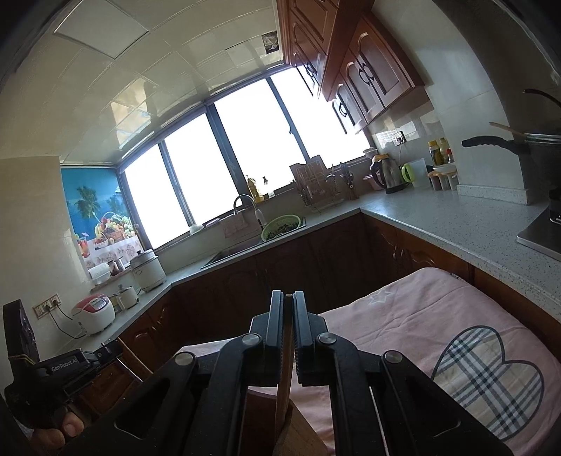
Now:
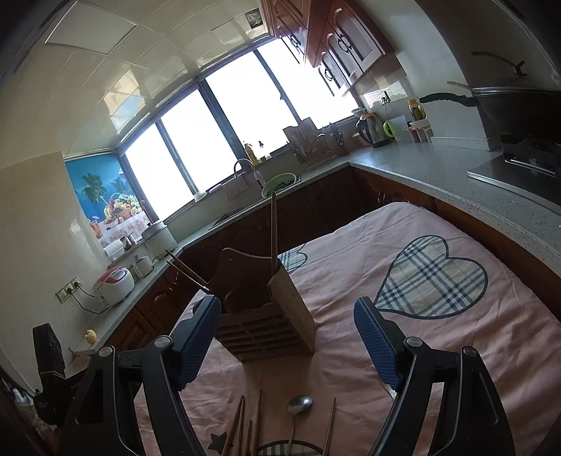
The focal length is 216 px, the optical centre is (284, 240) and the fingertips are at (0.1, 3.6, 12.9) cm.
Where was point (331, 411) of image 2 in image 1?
out of view
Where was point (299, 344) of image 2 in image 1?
out of view
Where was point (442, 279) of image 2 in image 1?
[498, 393]
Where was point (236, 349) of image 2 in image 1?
out of view
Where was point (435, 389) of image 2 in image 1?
out of view
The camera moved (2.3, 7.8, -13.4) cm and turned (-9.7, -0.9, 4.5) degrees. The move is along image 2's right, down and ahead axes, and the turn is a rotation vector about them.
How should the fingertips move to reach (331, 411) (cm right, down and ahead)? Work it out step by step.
Match in image 1: out of view, so can't triangulate
Depth by eye ≈ 18.3 cm
Right of the camera ≈ 5.3 cm
Down from the camera ≈ 19.4 cm
From the fingertips = (right, down, depth) - fingertips = (5.3, 19.4, 18.3) - (0.1, 3.6, 12.9) = (5.2, 15.8, 5.4) cm
Between the fingers? no
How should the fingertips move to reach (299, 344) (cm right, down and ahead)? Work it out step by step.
Match in image 1: out of view, so can't triangulate
Depth by eye ≈ 27.5 cm
Right of the camera ≈ 2.0 cm
Down from the camera ≈ 14.4 cm
From the fingertips = (right, down, depth) - fingertips = (2.0, 14.4, 27.5) - (0.1, 3.6, 12.9) = (1.9, 10.8, 14.6) cm
Between the fingers? no
